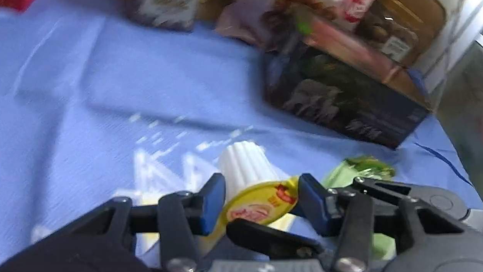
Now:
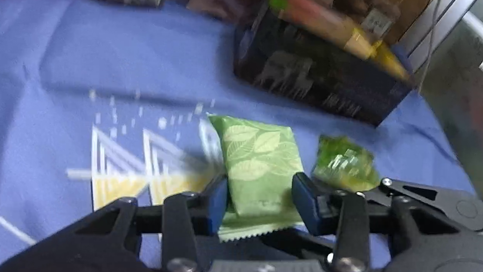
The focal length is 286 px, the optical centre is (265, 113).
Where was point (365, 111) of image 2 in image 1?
[385, 135]
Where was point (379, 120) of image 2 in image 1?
[398, 143]
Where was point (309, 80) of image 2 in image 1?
[335, 107]
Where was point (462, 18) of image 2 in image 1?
[476, 41]
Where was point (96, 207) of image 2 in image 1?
hidden
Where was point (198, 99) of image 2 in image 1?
[234, 125]
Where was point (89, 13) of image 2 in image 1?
[124, 34]
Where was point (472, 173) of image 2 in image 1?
out of view
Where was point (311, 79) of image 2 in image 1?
[336, 106]
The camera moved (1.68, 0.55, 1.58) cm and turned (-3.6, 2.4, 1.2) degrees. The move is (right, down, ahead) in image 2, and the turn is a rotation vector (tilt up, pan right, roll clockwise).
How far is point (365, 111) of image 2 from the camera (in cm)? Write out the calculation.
In image 1: (385, 135)
Lens distortion: too large to triangulate
Estimated depth ≈ 33.0 cm
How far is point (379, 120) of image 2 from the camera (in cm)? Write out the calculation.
In image 1: (398, 143)
Lens distortion: too large to triangulate
Estimated depth ≈ 34.4 cm
